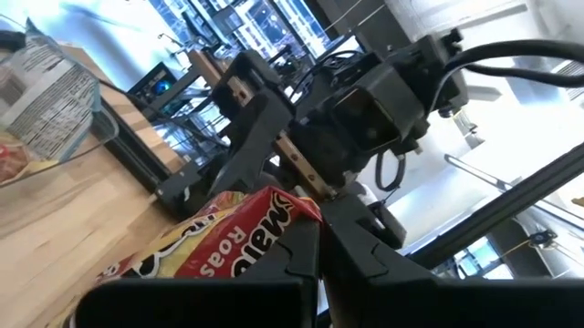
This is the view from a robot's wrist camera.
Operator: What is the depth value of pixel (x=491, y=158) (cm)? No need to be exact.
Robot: Approximately 379 centimeters.
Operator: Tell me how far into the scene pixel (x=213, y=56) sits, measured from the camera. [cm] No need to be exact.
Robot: 198 centimeters or so.
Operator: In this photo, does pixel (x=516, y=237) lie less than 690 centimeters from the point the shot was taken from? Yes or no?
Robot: yes
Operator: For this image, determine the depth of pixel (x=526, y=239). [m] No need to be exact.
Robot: 4.01 meters, roughly.
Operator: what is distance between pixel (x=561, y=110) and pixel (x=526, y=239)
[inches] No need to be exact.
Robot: I'd say 91 inches.
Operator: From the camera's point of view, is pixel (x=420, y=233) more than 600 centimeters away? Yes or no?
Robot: no
